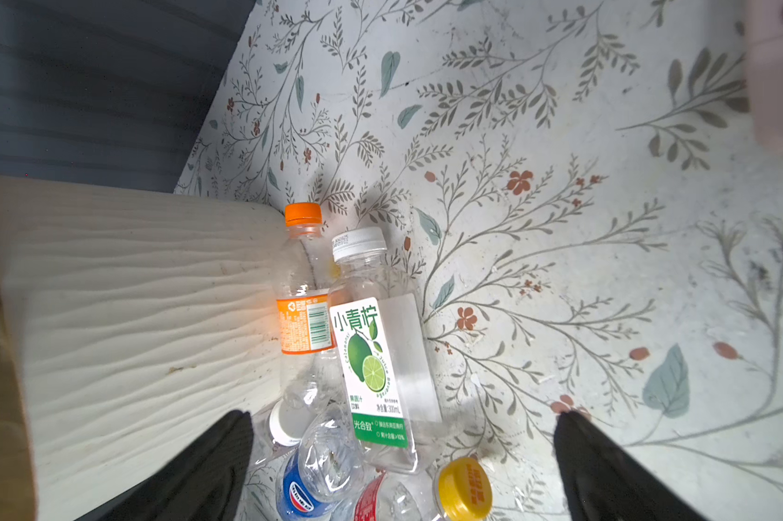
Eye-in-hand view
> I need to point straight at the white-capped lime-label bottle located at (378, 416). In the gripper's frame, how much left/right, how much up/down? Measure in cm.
left 1.5cm, down 10.4cm
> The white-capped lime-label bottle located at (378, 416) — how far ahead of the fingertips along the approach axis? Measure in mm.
82mm
